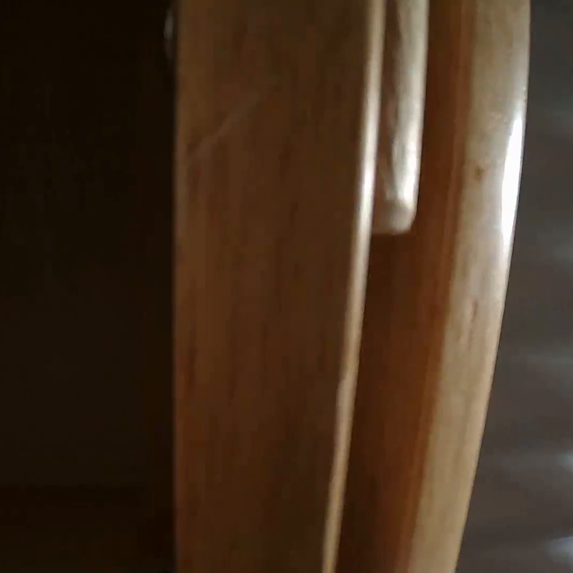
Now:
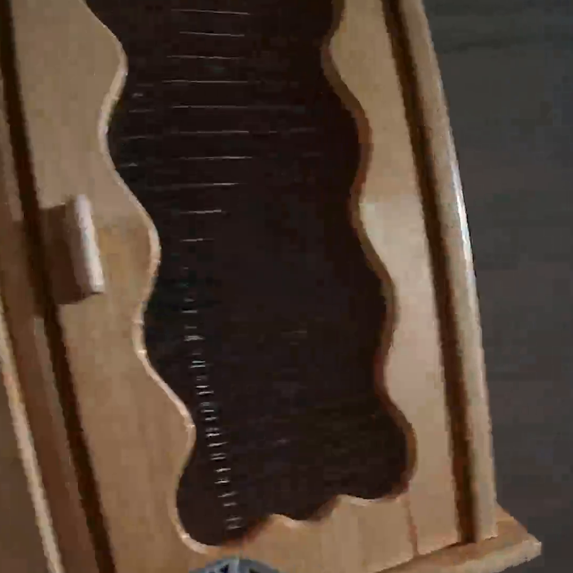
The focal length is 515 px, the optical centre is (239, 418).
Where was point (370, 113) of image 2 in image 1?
out of view
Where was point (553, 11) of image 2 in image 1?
out of view
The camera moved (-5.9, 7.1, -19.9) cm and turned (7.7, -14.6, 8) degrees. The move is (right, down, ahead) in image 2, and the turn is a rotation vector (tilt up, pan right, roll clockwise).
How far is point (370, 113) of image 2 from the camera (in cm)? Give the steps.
Match in image 1: out of view, so can't triangulate
Estimated depth: about 25.0 cm
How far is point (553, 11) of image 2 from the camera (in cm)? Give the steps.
Match in image 1: out of view, so can't triangulate
Estimated depth: about 93.4 cm
